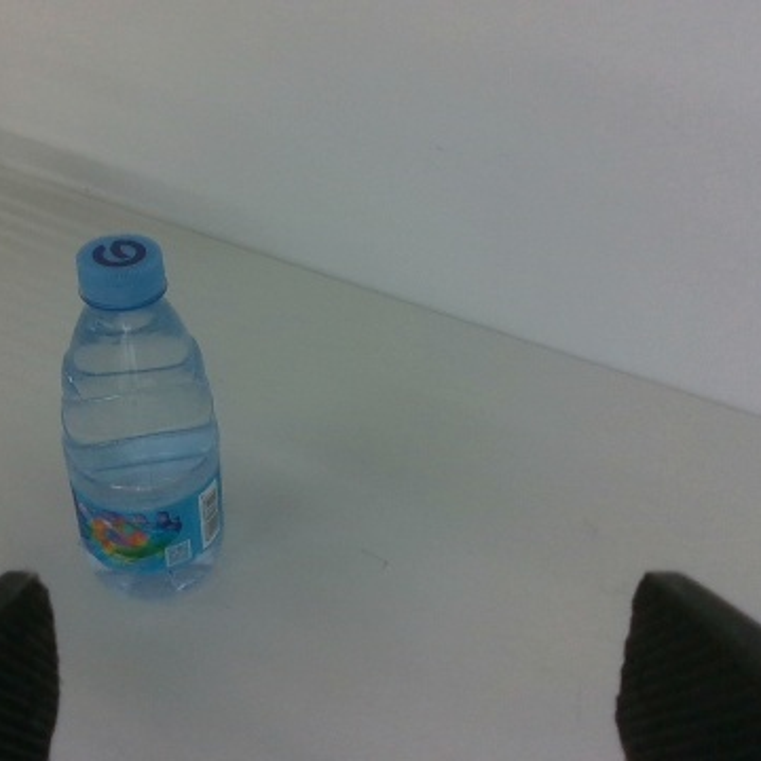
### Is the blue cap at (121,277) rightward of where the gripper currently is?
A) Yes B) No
B)

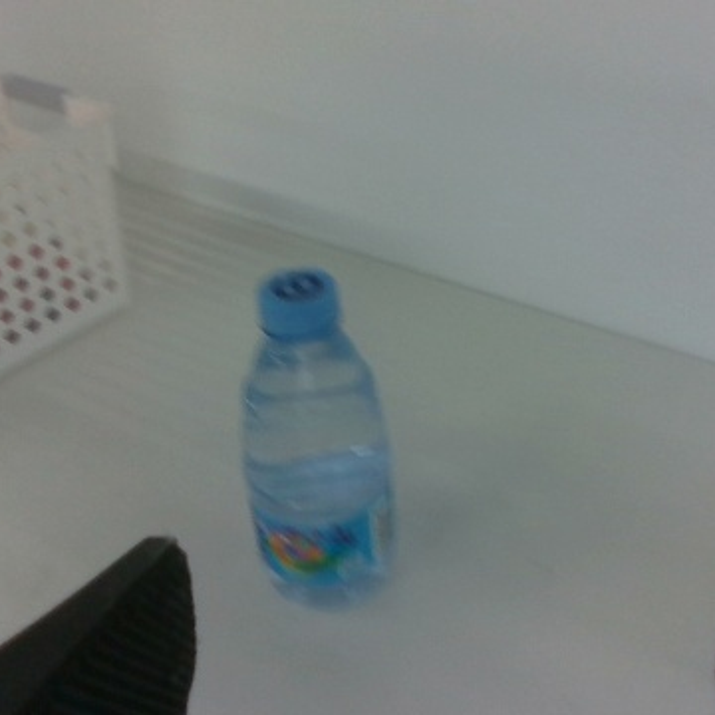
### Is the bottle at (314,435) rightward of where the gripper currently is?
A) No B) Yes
A)

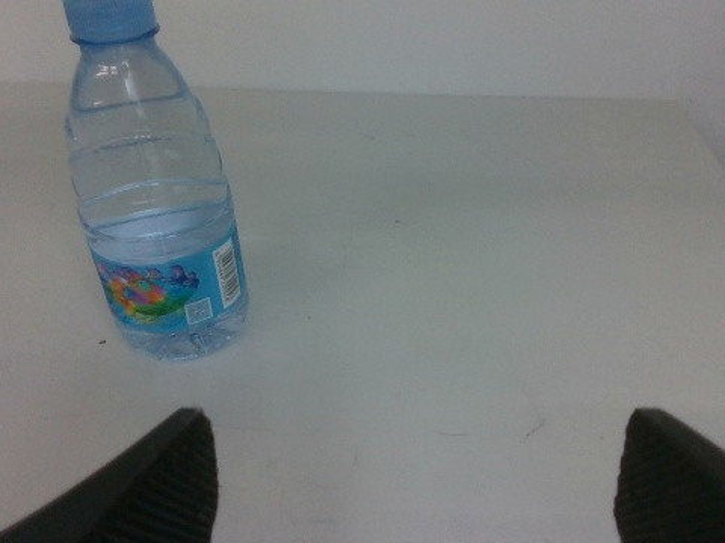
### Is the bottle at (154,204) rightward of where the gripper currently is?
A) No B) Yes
A)

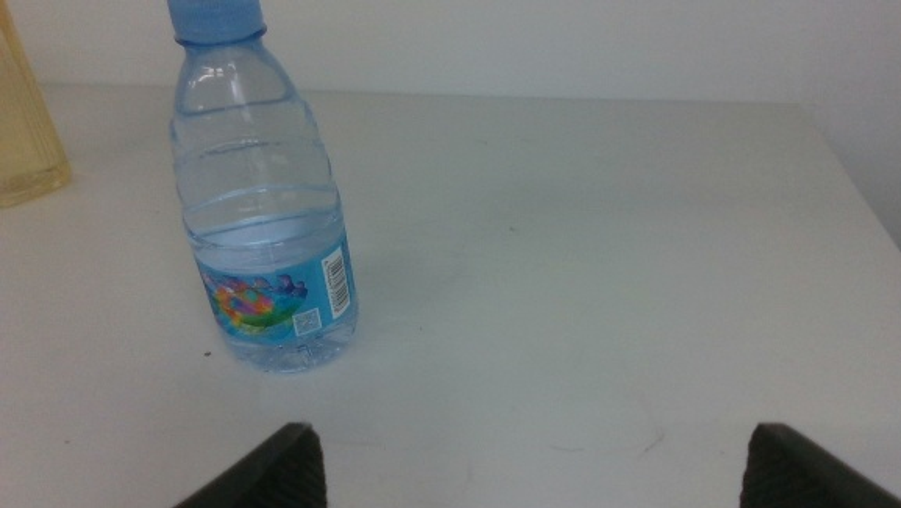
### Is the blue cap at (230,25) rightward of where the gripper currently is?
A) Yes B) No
B)

